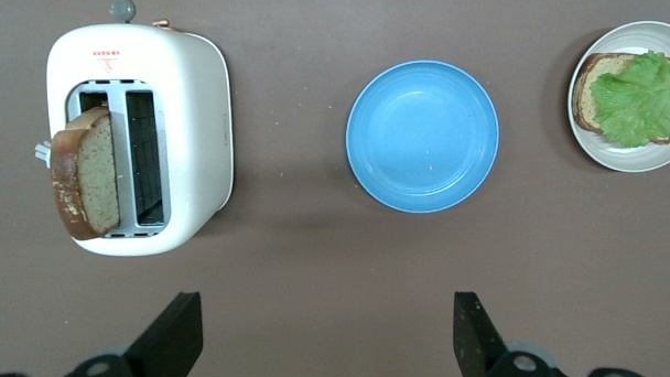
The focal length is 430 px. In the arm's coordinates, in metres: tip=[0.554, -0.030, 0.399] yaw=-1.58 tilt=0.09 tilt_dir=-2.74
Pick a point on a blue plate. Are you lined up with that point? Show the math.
Blue plate: at (422, 137)
Where the gripper would land: (337, 133)
Offset right in the picture ≈ 0.113 m
Offset up in the picture ≈ -0.008 m
Picture right, in the arm's axes = (cos(yaw), sin(yaw)) = (cos(-1.58), sin(-1.58)) = (-0.009, -1.000)
Picture up, in the arm's axes = (-sin(yaw), cos(yaw)) = (1.000, -0.009)
Move = offset right · picture right + offset up · picture up = 0.113 · (-0.009, -1.000) + (-0.008) · (1.000, -0.009) = (-0.009, -0.113) m
Target = tip + move = (0.554, -0.030) + (-0.009, -0.113) = (0.545, -0.143) m
Distance to move = √((-0.009)² + (-0.113)²) = 0.113 m
Lined up (within 0.02 m)? 0.113 ≥ 0.02, so no
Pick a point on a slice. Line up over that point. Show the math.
Slice: at (82, 164)
Where the gripper would land: (337, 133)
Offset right in the picture ≈ -0.205 m
Offset up in the picture ≈ 0.014 m (measured in the arm's xy plane; from this camera angle, the point appears below the landing spot)
Picture right, in the arm's axes = (cos(yaw), sin(yaw)) = (cos(-1.58), sin(-1.58)) = (-0.009, -1.000)
Picture up, in the arm's axes = (-sin(yaw), cos(yaw)) = (1.000, -0.009)
Move = offset right · picture right + offset up · picture up = -0.205 · (-0.009, -1.000) + 0.014 · (1.000, -0.009) = (0.016, 0.205) m
Target = tip + move = (0.554, -0.030) + (0.016, 0.205) = (0.570, 0.175) m
Distance to move = √(0.016² + 0.205²) = 0.206 m
Lined up already (within 0.02 m)? 0.206 ≥ 0.02, so no
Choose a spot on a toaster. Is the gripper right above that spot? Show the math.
Toaster: at (160, 76)
Where the gripper would land: (337, 133)
Offset right in the picture ≈ -0.158 m
Offset up in the picture ≈ 0.083 m
Picture right, in the arm's axes = (cos(yaw), sin(yaw)) = (cos(-1.58), sin(-1.58)) = (-0.009, -1.000)
Picture up, in the arm's axes = (-sin(yaw), cos(yaw)) = (1.000, -0.009)
Move = offset right · picture right + offset up · picture up = -0.158 · (-0.009, -1.000) + 0.083 · (1.000, -0.009) = (0.084, 0.157) m
Target = tip + move = (0.554, -0.030) + (0.084, 0.157) = (0.638, 0.127) m
Distance to move = √(0.084² + 0.157²) = 0.178 m
Lined up (within 0.02 m)? 0.178 ≥ 0.02, so no
